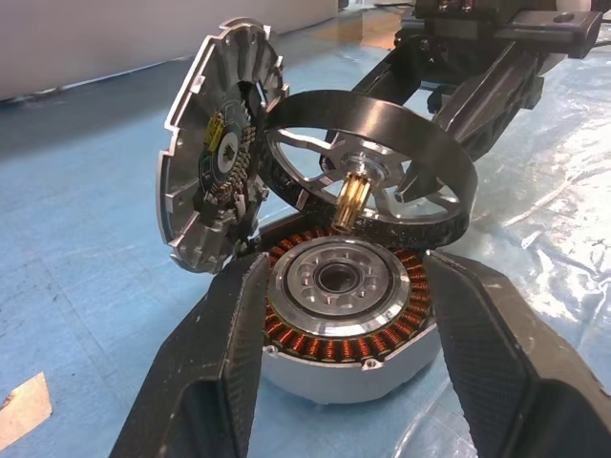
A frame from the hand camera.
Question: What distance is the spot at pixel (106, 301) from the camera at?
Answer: about 0.201 metres

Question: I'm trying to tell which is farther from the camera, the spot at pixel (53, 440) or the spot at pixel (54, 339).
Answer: the spot at pixel (54, 339)

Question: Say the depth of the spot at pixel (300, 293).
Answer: about 0.152 metres

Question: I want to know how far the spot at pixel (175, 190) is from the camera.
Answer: about 0.106 metres

